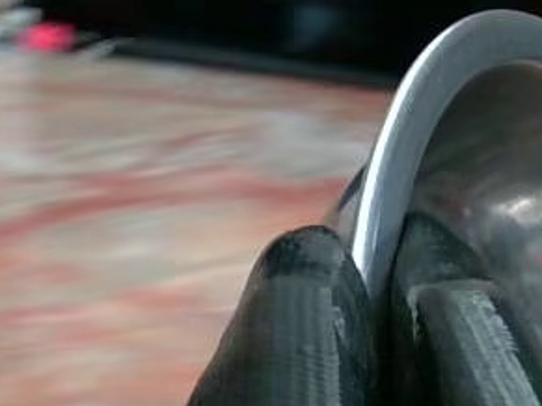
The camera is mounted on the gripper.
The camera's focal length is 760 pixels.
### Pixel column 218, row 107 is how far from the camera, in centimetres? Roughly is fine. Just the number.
83

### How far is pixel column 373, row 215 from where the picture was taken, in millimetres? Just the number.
88

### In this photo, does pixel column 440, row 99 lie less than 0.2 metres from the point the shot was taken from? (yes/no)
Yes.

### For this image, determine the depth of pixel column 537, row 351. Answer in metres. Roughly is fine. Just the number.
0.07

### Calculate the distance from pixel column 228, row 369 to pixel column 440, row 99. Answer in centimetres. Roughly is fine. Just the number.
6

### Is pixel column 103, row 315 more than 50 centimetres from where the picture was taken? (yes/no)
No.

